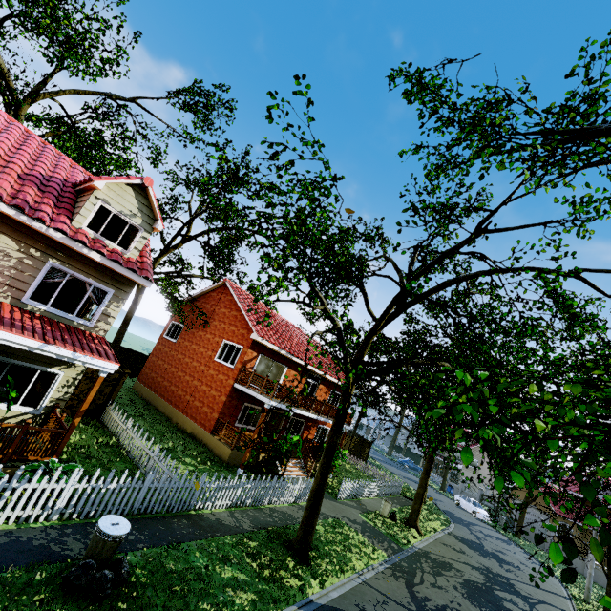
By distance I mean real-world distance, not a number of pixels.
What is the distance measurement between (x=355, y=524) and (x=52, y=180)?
19.4 metres

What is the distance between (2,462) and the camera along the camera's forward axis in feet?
25.2

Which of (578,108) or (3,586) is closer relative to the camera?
(3,586)

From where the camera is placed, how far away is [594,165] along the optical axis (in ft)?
17.7

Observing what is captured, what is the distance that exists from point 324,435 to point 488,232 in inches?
902

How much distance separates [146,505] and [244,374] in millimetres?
9043

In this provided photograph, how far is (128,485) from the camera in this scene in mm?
8445

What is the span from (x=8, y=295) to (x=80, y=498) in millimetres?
5960

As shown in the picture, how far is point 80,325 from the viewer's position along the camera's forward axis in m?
10.1

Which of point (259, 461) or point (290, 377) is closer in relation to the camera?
point (259, 461)

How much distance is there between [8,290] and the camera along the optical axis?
8633 millimetres

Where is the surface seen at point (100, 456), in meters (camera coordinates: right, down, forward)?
(-7.34, 5.42, 10.95)

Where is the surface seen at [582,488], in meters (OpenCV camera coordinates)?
(1.87, 1.23, 2.06)

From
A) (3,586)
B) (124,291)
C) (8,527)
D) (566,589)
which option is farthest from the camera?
(566,589)

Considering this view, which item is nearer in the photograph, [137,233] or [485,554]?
[137,233]

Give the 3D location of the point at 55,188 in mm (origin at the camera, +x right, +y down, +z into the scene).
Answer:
(-8172, -3828, 10000)

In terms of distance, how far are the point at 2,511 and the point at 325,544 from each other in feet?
33.7

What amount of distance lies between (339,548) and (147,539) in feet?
25.2

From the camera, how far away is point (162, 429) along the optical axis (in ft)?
55.0

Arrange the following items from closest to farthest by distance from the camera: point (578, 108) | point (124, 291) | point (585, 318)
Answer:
1. point (578, 108)
2. point (124, 291)
3. point (585, 318)

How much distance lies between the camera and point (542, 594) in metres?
17.1

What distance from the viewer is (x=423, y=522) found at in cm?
2128

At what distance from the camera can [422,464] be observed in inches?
2224
